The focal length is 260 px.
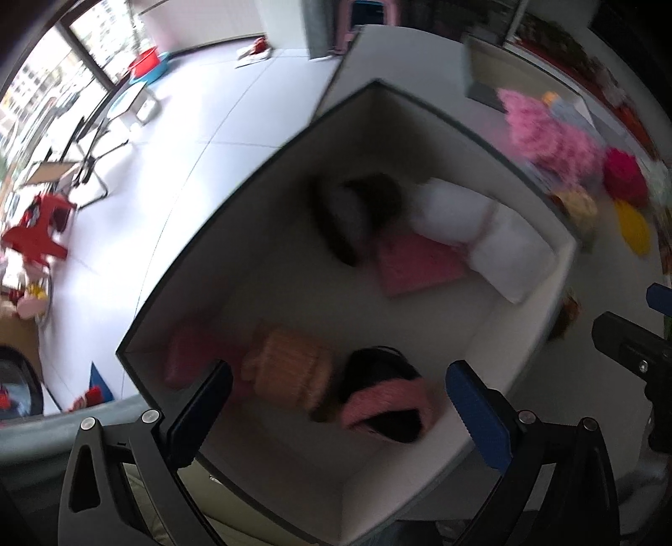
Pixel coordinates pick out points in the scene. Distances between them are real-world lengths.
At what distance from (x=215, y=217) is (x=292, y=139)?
0.074 meters

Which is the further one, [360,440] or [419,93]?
[419,93]

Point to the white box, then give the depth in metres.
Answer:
(420, 111), 0.167 metres

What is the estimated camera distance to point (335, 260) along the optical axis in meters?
0.232

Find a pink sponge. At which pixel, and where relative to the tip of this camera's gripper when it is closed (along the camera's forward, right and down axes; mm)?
(414,262), offset (81, 64, -55)

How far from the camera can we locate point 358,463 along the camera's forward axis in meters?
0.200

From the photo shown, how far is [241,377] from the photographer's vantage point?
0.190m

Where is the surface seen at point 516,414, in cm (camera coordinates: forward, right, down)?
(6.2, 5.7, 4.1)

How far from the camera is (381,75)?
0.282 meters

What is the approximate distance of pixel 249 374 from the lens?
18.6 centimetres

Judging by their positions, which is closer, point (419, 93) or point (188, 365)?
point (188, 365)

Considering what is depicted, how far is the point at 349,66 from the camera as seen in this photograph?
28.8 centimetres

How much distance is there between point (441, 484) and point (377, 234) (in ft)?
0.845

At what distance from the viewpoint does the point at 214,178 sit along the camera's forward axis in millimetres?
880

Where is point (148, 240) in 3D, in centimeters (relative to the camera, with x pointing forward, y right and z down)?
(85.3, -78.9, -19.6)

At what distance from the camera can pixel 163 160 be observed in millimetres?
927

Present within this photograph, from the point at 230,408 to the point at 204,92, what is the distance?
1599 millimetres

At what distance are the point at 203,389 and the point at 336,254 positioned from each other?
0.170 meters

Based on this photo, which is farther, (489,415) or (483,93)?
(483,93)
